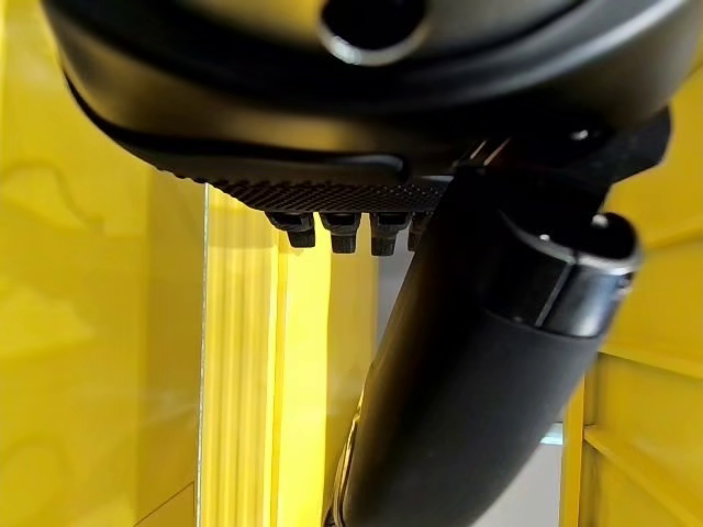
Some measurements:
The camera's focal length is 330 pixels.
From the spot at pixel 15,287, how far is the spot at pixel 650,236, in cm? 35.1 cm.
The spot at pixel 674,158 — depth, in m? 0.198 m.
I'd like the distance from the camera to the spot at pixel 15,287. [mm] 156 mm.
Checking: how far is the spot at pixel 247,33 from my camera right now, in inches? 1.8 in.
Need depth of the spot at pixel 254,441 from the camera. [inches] 5.5 in.
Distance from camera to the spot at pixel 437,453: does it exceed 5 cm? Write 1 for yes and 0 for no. 1
